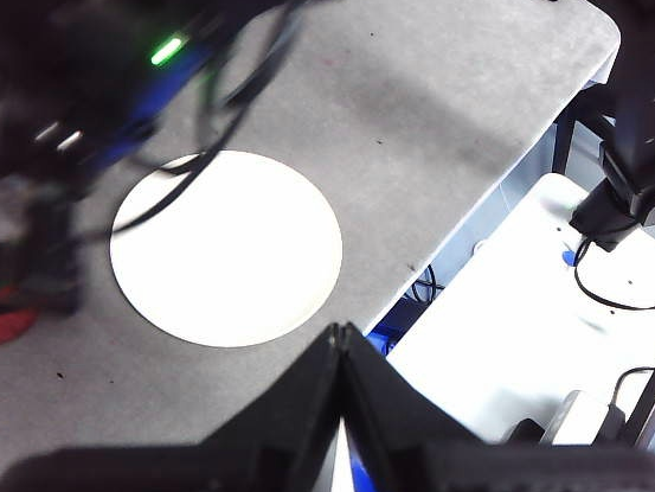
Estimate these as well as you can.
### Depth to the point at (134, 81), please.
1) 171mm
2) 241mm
2

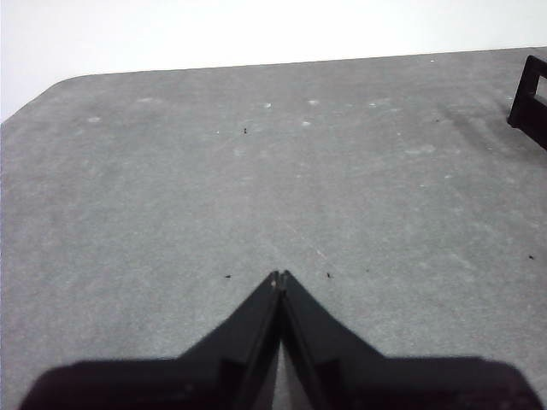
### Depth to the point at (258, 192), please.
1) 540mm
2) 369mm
2

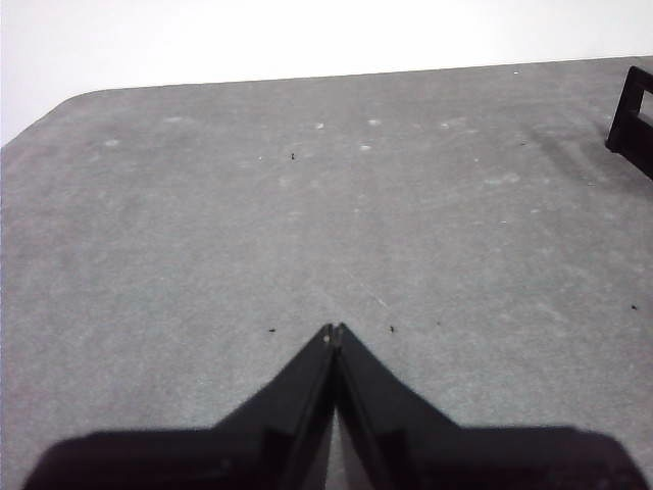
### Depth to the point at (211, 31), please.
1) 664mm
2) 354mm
1

